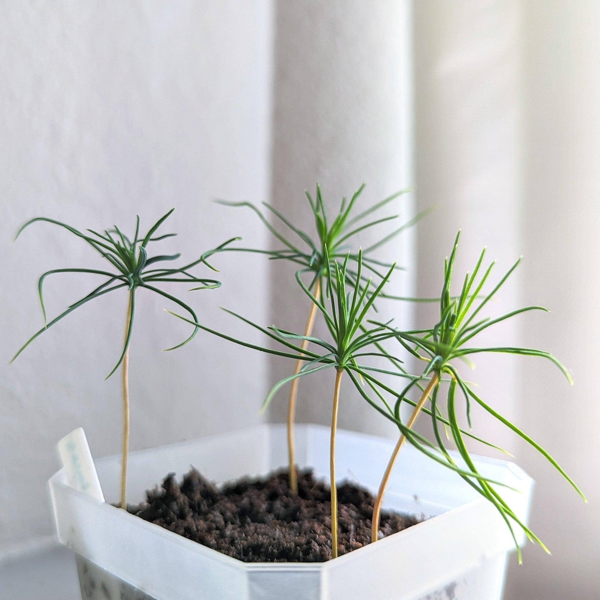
(1) Okay, and how long is the seedling sprout seen at x=443, y=366? Report lengths in cm. A rough figure will do.
Solution: Roughly 6 cm
(2) How far does the yellow-green stem seen at x=295, y=393 extend at its longest? Report lengths in cm. A rough figure will do.
Solution: Roughly 6 cm
(3) Given the plastic label tag and the seedling sprout seen at x=443, y=366, return the one farther from the camera.
Solution: The plastic label tag
(4) What distance separates the yellow-green stem seen at x=295, y=393 from the plastic label tag seen at x=79, y=464? Report lengths in cm. A rough figure will do.
Solution: Roughly 6 cm
(5) Looking at this photo, what's the depth of the yellow-green stem seen at x=295, y=393? Report lengths in cm. A rough figure will do.
Solution: Roughly 25 cm
